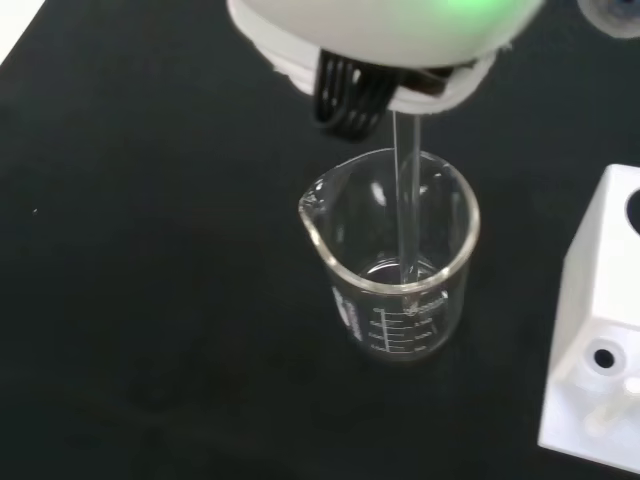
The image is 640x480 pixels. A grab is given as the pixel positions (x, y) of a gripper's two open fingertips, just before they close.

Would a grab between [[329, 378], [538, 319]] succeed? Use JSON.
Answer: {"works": false, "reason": "slips"}

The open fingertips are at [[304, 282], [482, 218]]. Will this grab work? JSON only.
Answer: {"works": true}

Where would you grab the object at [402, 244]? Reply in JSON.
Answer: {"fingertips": [[289, 254], [492, 242]]}

